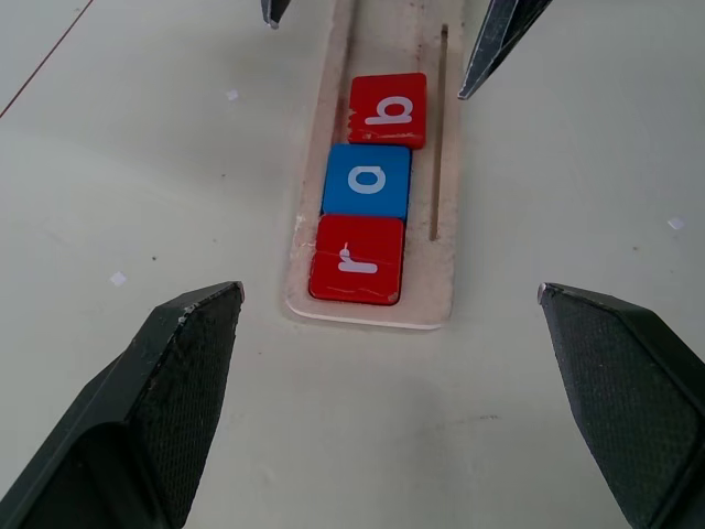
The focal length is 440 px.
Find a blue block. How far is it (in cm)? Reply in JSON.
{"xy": [366, 175], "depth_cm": 15.9}
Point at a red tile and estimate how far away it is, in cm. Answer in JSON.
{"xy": [356, 267], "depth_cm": 14.6}
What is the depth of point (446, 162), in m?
0.165
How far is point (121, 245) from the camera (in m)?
0.170
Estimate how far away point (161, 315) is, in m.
0.075
